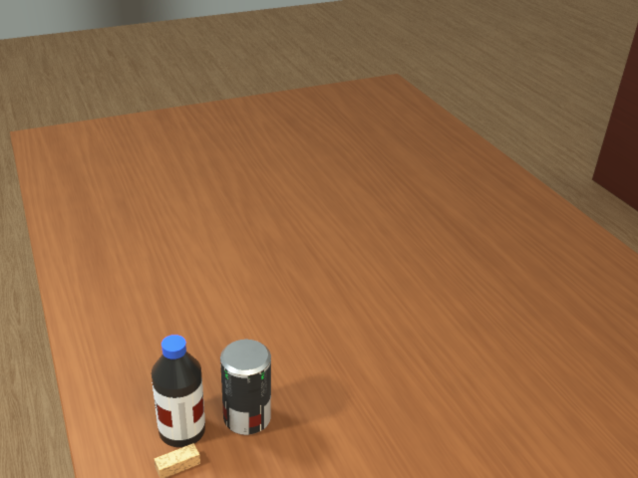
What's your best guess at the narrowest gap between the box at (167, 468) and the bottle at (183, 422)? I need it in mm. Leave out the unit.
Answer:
14
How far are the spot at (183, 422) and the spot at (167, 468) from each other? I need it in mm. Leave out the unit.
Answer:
60
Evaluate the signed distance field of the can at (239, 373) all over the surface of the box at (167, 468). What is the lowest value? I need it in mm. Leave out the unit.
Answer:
58
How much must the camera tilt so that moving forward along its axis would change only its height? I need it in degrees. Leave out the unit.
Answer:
55
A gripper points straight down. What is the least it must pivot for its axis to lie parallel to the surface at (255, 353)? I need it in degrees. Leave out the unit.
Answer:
90
